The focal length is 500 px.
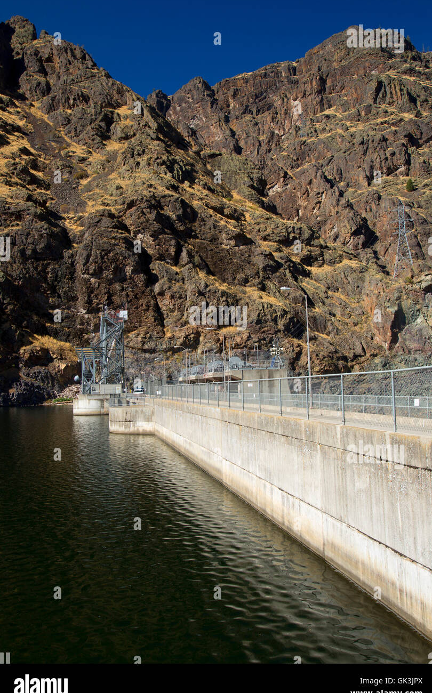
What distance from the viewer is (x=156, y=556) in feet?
44.3

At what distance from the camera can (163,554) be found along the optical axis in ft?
45.0

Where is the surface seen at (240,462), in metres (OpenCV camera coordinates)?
(0.95, 4.49, 19.19)

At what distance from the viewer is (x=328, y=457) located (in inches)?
457

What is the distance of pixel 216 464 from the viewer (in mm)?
23067

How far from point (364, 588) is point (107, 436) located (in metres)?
35.2

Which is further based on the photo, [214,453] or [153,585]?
[214,453]

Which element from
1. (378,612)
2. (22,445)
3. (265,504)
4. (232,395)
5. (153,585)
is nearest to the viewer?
(378,612)

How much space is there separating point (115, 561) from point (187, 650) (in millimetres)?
4844

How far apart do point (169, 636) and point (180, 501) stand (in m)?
10.2

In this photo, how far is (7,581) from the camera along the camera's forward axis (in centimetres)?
1202

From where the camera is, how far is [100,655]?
8770mm

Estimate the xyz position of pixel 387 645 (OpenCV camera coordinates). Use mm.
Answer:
(2901, 5077, 8464)

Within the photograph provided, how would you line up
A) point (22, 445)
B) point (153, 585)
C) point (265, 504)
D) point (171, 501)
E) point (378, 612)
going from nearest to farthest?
point (378, 612), point (153, 585), point (265, 504), point (171, 501), point (22, 445)

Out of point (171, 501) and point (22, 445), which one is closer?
point (171, 501)

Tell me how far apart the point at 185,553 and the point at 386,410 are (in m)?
6.99

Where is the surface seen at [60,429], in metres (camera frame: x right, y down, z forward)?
(-15.51, 8.32, 49.71)

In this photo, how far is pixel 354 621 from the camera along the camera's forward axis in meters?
9.38

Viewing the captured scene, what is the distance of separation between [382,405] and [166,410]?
94.4ft

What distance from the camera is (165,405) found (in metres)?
39.1

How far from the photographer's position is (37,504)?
19526 mm

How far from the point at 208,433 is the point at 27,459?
1280cm

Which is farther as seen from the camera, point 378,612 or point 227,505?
point 227,505
